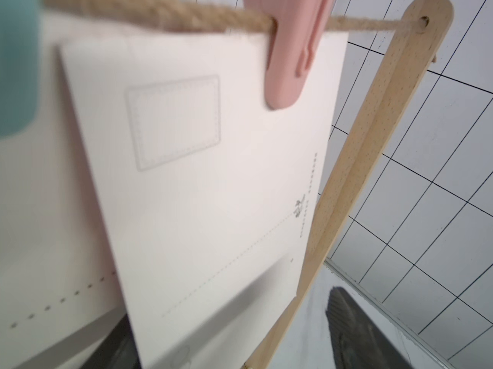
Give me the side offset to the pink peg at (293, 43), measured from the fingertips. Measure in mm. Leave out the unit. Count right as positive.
+14
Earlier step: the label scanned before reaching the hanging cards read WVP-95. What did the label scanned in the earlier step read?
WVP-95
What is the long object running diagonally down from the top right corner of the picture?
It is a flat strip of light-coloured wood with a hole at its top end.
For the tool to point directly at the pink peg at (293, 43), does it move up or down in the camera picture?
up
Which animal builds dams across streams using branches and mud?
The beaver
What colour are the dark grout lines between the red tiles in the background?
The tiles are white, not red; the lines are dark.
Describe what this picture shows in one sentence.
White cards, one with a stamp box and dotted lines like the back of a postcard, hang from a twine string by coloured clips beside a wooden strip, with white tiles behind and dark gripper fingers at the bottom.
